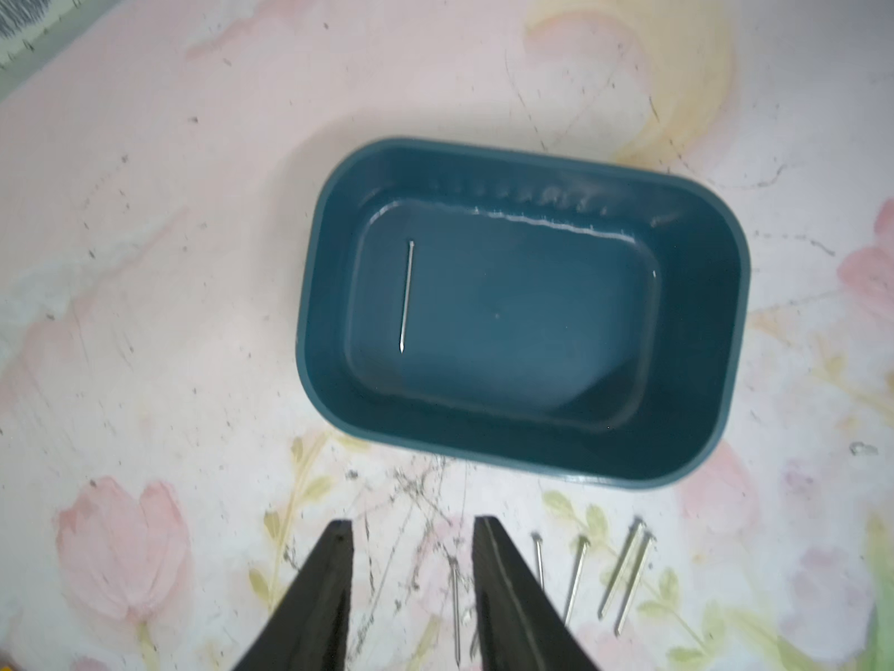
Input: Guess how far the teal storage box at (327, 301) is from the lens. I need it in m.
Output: About 0.242 metres.
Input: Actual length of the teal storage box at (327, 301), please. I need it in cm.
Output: About 24.4 centimetres.
